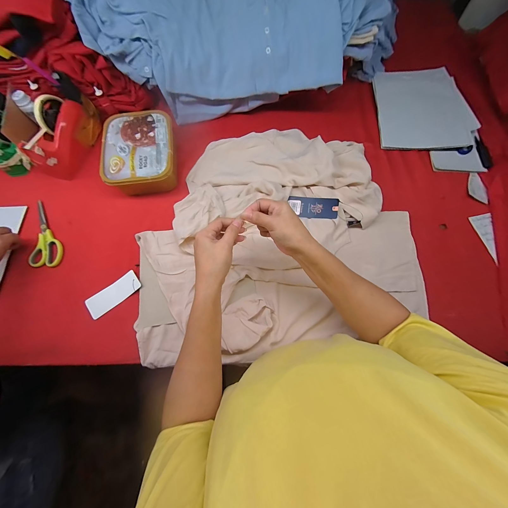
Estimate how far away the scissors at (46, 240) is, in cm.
51.7
